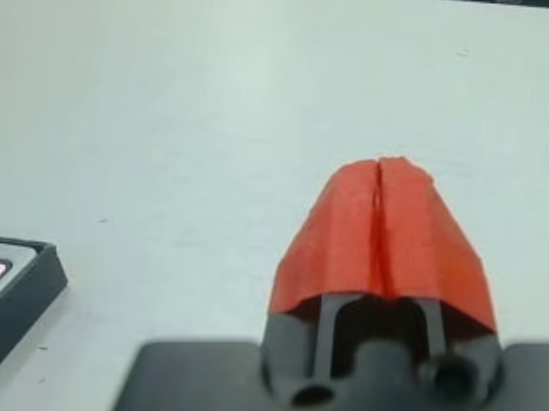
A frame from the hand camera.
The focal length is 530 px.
Please report the distance between the lens and the spot at pixel (x=503, y=140). Give it in cm. About 31.8 centimeters
Which is more close to camera, the spot at pixel (x=525, y=161) or the spot at pixel (x=276, y=39)? The spot at pixel (x=525, y=161)
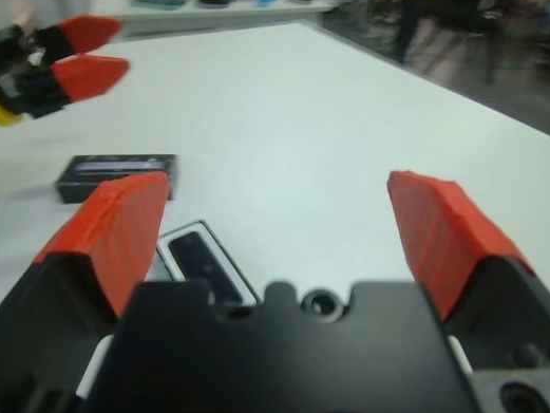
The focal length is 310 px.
Please report the distance between the lens and the spot at pixel (x=90, y=144). Give it in cm. About 40.5 centimeters
Which is more close to camera, the spot at pixel (x=548, y=12) or the box at (x=204, y=264)? The box at (x=204, y=264)
